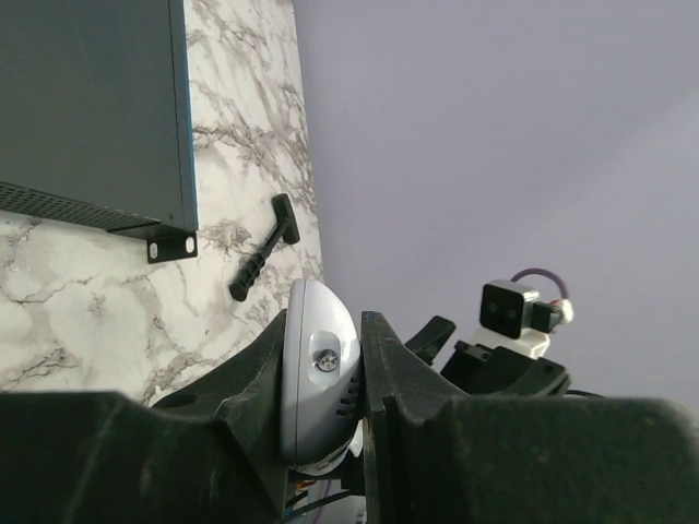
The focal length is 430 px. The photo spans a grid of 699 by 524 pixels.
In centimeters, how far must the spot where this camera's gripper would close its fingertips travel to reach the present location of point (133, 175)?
18.8

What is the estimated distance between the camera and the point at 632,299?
0.714m

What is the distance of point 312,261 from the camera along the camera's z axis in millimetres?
749

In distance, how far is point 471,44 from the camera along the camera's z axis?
78.9 cm

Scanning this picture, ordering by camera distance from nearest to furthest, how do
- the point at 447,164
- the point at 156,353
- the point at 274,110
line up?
the point at 156,353, the point at 274,110, the point at 447,164

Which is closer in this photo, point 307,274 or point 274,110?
point 274,110

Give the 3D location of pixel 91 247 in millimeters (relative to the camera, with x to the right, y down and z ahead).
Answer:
(-172, -13, 279)

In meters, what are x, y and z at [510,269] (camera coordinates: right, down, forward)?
(0.282, 0.003, 0.762)

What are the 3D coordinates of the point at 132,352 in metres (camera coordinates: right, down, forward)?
(-0.157, 0.061, 0.304)

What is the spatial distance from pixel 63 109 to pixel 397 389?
9.18 inches

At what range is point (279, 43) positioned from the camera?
0.713 m

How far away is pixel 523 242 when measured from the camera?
757 millimetres

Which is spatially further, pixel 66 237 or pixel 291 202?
pixel 291 202

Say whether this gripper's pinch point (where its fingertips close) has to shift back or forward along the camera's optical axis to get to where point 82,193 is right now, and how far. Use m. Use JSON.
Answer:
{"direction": "forward", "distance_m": 0.074}

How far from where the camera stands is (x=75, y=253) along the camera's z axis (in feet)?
0.875

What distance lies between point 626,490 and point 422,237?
78.2 centimetres

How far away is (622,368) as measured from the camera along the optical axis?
2.350 ft

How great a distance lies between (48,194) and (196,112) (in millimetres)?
254

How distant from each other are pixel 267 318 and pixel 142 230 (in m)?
0.254

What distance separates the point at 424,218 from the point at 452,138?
15.8 centimetres

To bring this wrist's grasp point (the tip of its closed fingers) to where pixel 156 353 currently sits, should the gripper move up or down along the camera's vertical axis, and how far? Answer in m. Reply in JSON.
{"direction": "down", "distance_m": 0.048}

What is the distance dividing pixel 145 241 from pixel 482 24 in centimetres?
74.4

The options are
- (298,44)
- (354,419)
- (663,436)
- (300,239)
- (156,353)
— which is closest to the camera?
(663,436)

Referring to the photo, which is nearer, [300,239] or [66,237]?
[66,237]

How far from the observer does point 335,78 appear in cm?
84.6

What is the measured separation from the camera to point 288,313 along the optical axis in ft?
0.347

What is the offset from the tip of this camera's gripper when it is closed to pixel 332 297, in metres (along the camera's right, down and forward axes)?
(0.001, -0.011, -0.039)
